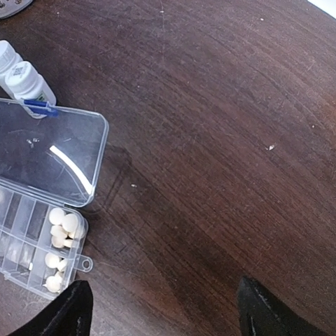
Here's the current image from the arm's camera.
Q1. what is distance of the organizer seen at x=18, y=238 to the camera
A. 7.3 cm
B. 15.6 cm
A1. B

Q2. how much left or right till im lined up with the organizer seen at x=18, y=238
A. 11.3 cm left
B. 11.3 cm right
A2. A

